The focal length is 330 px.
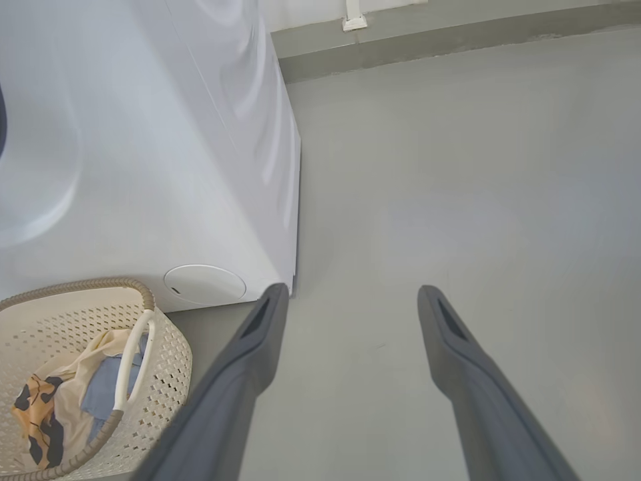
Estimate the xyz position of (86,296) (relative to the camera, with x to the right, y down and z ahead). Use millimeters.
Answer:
(-301, 73, 436)

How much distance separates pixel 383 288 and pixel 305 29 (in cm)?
82.2

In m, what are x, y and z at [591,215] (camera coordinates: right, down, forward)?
(0.387, -0.036, 0.436)

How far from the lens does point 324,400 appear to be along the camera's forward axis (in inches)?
15.17

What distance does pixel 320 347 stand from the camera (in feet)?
1.396

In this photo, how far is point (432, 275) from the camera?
0.445 metres

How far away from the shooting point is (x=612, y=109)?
0.555 meters

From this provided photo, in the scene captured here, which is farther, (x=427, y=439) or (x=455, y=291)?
(x=455, y=291)

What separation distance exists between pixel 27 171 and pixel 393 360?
0.429 m

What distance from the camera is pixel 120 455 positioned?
320 mm

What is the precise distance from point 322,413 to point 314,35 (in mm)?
913

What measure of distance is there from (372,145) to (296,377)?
1.487 feet

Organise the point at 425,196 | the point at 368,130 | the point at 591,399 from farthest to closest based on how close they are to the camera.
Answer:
the point at 368,130 → the point at 425,196 → the point at 591,399

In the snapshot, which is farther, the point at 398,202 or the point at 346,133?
the point at 346,133

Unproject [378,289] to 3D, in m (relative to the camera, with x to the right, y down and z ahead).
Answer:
(0.082, 0.068, 0.454)

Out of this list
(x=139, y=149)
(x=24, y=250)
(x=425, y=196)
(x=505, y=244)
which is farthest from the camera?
(x=425, y=196)

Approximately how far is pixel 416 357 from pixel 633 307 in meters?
0.261

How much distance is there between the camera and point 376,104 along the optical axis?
735mm

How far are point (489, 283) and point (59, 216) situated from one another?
50.0 centimetres

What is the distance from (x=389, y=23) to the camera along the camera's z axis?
84.6cm

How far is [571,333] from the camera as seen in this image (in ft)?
1.160

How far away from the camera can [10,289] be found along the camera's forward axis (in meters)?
0.447

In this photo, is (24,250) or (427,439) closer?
(427,439)
